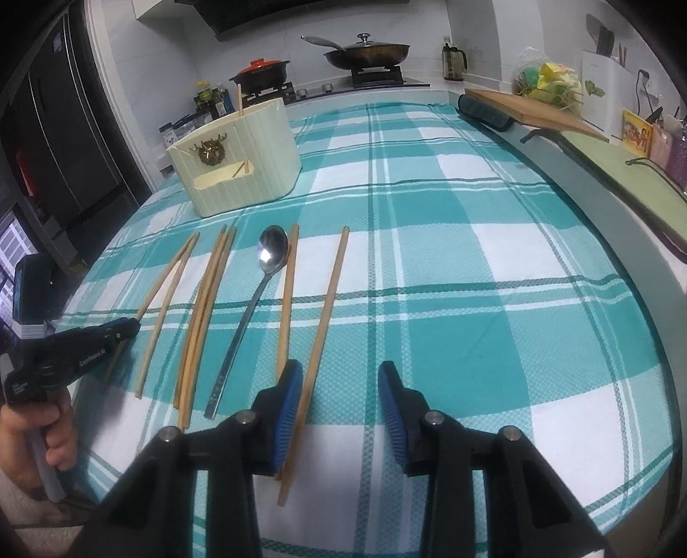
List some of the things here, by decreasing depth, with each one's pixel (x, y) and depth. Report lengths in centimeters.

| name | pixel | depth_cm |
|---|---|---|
| gas stove | [393, 77] | 67.9 |
| cream utensil holder | [261, 162] | 28.3 |
| wooden chopstick | [205, 283] | 23.8 |
| metal spoon | [272, 247] | 22.8 |
| wooden chopstick | [282, 351] | 17.3 |
| wooden chopstick | [190, 376] | 17.2 |

